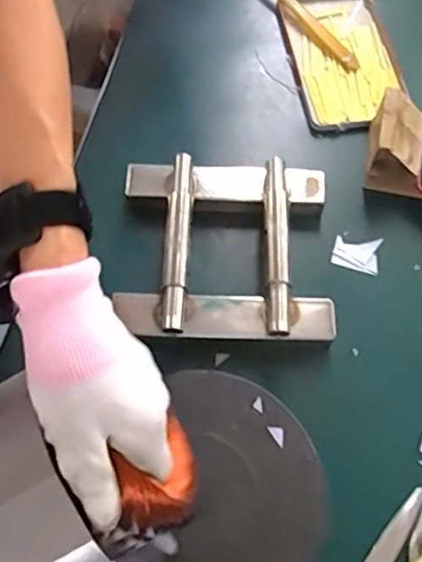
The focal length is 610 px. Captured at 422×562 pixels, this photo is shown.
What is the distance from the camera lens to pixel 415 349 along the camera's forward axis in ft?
1.83

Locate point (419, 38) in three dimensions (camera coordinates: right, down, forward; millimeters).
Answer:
(274, -318, 784)

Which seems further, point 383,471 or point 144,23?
point 144,23

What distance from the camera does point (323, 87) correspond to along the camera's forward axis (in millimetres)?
675

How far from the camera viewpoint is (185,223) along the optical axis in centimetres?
55.5

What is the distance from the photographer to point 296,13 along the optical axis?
70.5cm

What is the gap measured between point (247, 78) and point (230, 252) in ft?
0.72

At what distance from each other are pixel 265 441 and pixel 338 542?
9.3 cm

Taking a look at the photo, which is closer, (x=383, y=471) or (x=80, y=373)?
(x=80, y=373)

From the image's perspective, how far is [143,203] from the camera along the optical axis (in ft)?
1.95

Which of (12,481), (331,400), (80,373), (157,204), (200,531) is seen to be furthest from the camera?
(157,204)

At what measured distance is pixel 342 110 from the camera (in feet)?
2.16

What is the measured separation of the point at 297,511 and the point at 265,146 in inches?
13.88

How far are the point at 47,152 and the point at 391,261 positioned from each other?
0.38 meters

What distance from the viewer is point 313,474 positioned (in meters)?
0.50

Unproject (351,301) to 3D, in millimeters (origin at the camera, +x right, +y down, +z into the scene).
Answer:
(133, 19, 577)

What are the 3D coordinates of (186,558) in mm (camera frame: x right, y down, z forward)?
(-18, 206, 468)

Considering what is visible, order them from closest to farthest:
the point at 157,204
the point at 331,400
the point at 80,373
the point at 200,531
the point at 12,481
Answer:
the point at 80,373
the point at 12,481
the point at 200,531
the point at 331,400
the point at 157,204

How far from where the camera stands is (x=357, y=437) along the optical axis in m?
0.53

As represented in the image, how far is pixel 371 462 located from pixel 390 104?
33.2 centimetres

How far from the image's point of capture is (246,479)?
19.53 inches

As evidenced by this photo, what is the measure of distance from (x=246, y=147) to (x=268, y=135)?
3.2 cm

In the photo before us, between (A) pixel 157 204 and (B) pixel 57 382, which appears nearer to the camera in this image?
(B) pixel 57 382
